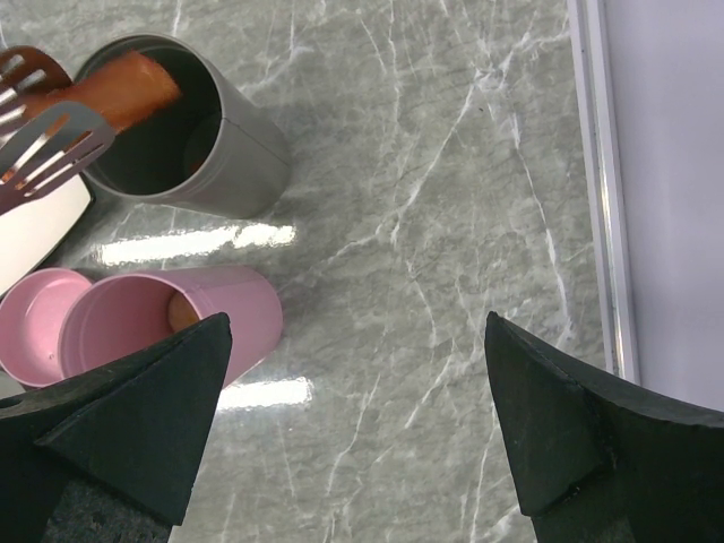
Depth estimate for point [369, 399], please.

0.426 m

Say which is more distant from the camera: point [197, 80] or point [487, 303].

point [487, 303]

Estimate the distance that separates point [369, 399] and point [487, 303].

0.144 m

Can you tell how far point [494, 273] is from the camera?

0.412 m

